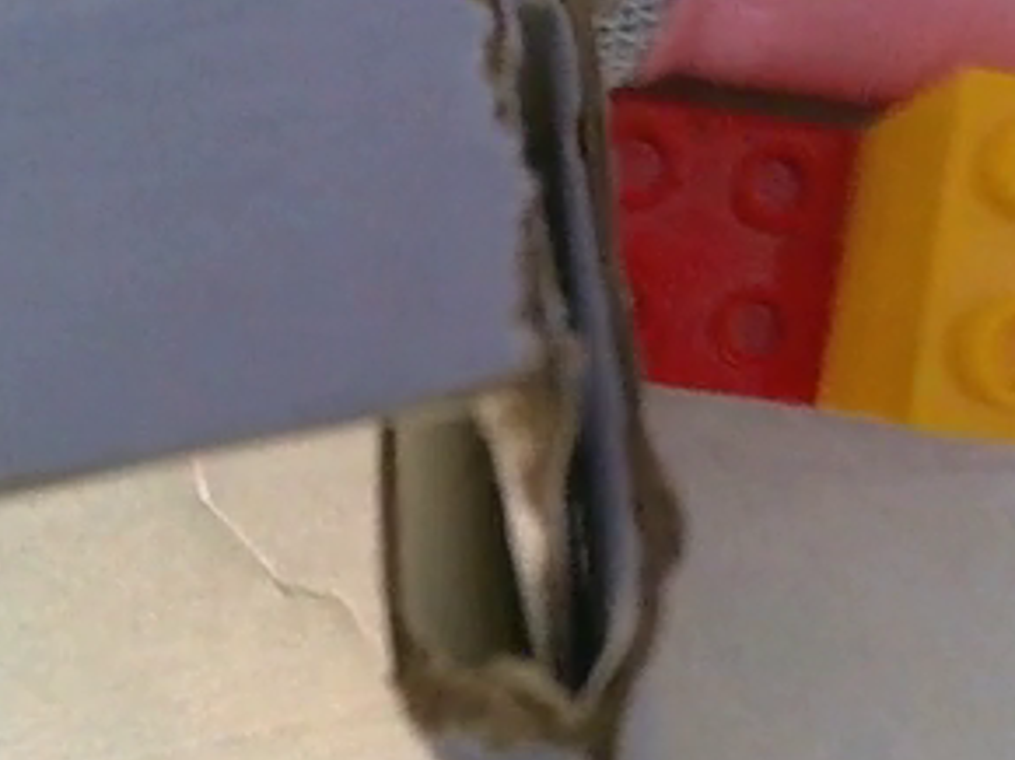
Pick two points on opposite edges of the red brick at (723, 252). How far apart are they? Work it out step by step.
Real size ≈ 3.2 cm
Edge pixels: (706, 392), (742, 107)
Size in the image = √((742 − 706)² + (392 − 107)²) = 287 px
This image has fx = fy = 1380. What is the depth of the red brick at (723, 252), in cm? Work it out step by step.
Distance from the camera = focal length × real size / size in the image = 1380 × 3.2 / 287 = 15.4 cm
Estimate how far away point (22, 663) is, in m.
0.170
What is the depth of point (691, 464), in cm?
17.4
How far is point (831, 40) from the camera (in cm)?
14.1
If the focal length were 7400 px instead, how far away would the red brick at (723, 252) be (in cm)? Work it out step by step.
Distance from the camera = focal length × real size / size in the image = 7400 × 3.2 / 287 = 82.5 cm
